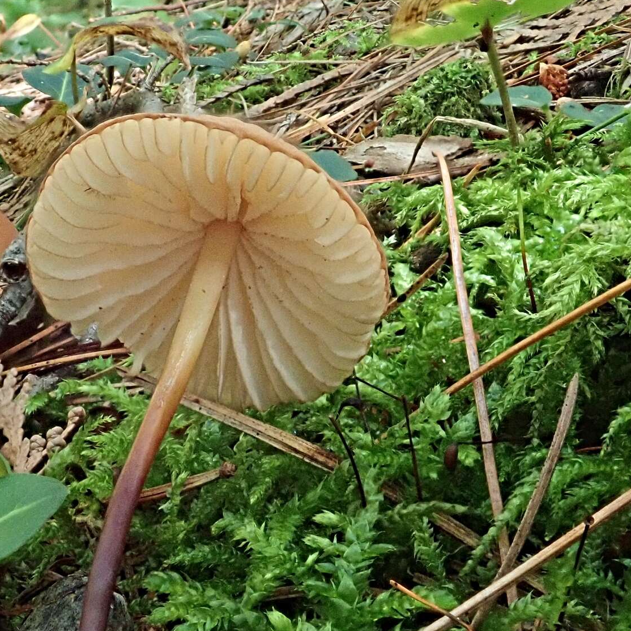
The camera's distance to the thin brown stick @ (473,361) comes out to 122 millimeters.
